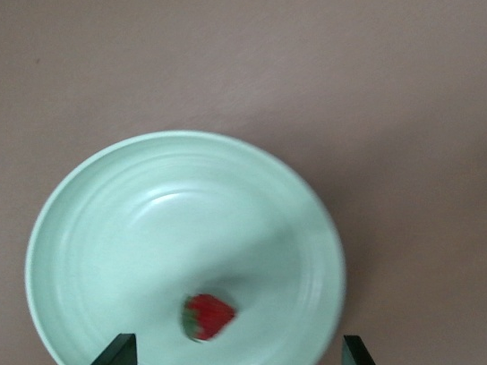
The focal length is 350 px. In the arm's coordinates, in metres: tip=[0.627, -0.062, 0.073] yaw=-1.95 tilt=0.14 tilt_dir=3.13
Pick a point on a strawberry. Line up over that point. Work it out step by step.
Strawberry: pixel (207, 314)
Going straight down, the gripper lands at: (241, 281)
Offset right in the image: about -0.023 m
Offset up in the image: about -0.018 m
Image right, in the arm's axes = (cos(yaw), sin(yaw)) = (cos(-1.95), sin(-1.95)) = (-0.370, -0.929)
Image up, in the arm's axes = (-sin(yaw), cos(yaw)) = (0.929, -0.370)
Move = offset right * image right + offset up * image up = -0.023 * (-0.370, -0.929) + (-0.018) * (0.929, -0.370) = (-0.008, 0.028) m
Goal = tip + move = (0.627, -0.062) + (-0.008, 0.028) = (0.619, -0.034) m
Distance to move = sqrt((-0.008)^2 + 0.028^2) = 0.029 m
Lined up to begin with (within 0.02 m)? 0.029 >= 0.02, so no
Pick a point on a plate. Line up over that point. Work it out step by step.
Plate: pixel (171, 216)
Going straight down, the gripper lands at: (241, 281)
Offset right in the image: about -0.044 m
Offset up in the image: about 0.045 m
Image right, in the arm's axes = (cos(yaw), sin(yaw)) = (cos(-1.95), sin(-1.95)) = (-0.370, -0.929)
Image up, in the arm's axes = (-sin(yaw), cos(yaw)) = (0.929, -0.370)
Move = offset right * image right + offset up * image up = -0.044 * (-0.370, -0.929) + 0.045 * (0.929, -0.370) = (0.058, 0.024) m
Goal = tip + move = (0.627, -0.062) + (0.058, 0.024) = (0.685, -0.038) m
Distance to move = sqrt(0.058^2 + 0.024^2) = 0.063 m
Lined up to begin with (within 0.02 m)? 0.063 >= 0.02, so no
